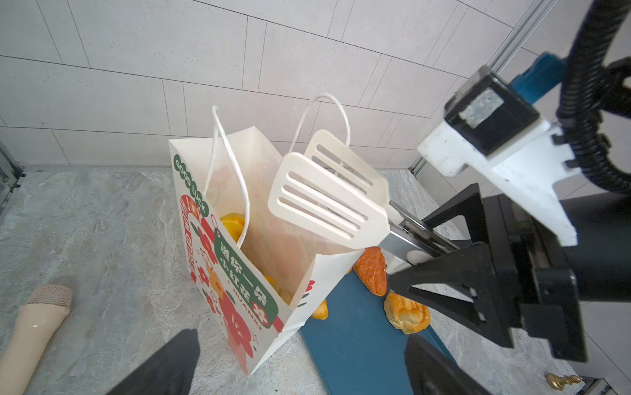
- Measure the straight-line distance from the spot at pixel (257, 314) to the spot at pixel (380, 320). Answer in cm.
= 34.6
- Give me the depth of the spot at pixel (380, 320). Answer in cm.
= 46.2
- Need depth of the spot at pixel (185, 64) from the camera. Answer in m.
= 0.450
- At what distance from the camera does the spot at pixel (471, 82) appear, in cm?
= 12.3
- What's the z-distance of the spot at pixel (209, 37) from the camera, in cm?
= 43.8
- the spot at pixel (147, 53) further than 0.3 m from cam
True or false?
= true
